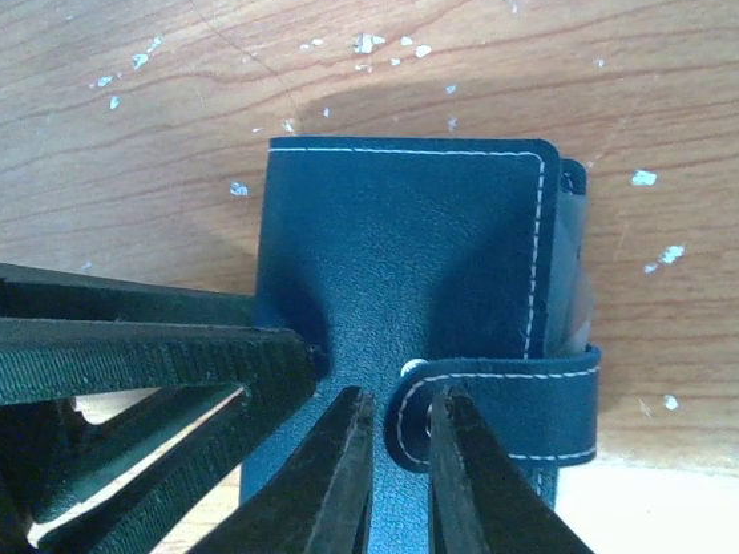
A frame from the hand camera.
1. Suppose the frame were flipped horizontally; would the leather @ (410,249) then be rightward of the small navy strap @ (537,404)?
yes
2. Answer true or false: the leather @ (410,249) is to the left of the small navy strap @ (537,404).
true
